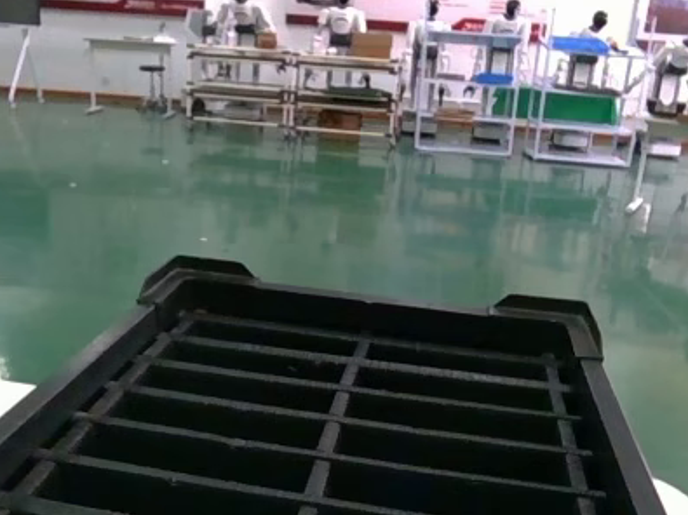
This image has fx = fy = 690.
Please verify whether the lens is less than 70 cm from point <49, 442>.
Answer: Yes.
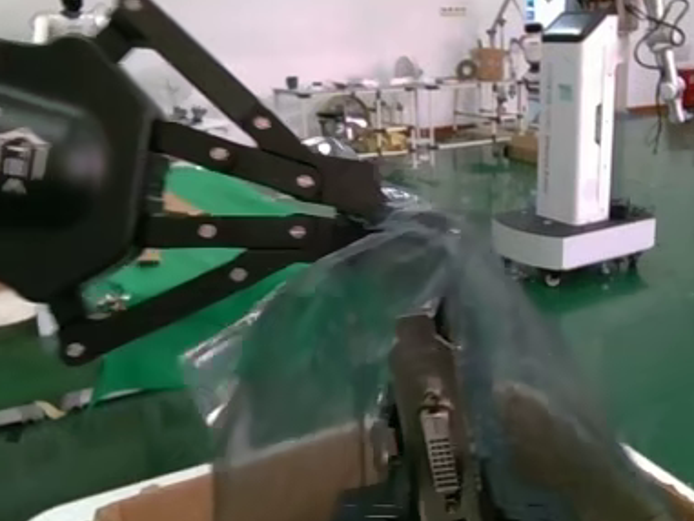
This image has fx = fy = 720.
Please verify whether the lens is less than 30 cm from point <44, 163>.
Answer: Yes.
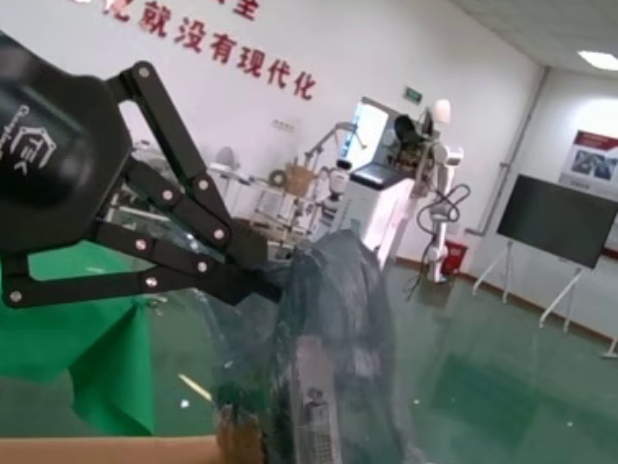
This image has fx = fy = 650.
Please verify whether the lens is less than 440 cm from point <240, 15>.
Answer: No.
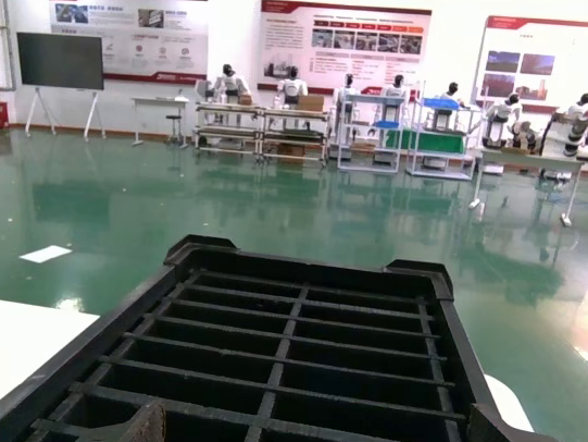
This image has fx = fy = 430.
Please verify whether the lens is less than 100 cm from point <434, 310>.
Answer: Yes.
